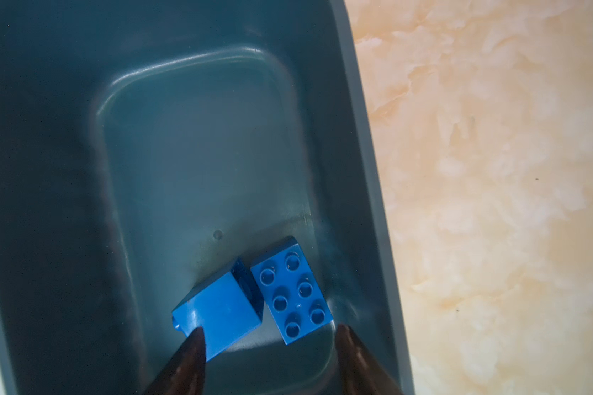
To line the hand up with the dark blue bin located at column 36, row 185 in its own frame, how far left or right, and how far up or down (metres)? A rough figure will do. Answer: left: 0.12 m, up: 0.04 m
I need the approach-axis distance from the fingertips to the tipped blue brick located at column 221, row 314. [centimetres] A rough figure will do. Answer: 3 cm
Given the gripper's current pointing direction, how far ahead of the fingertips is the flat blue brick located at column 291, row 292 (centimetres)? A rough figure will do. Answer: 4 cm
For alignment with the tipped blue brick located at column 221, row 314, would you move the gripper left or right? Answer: left
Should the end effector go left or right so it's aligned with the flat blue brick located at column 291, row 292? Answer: right
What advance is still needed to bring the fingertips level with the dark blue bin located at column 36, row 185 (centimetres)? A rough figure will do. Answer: 5 cm
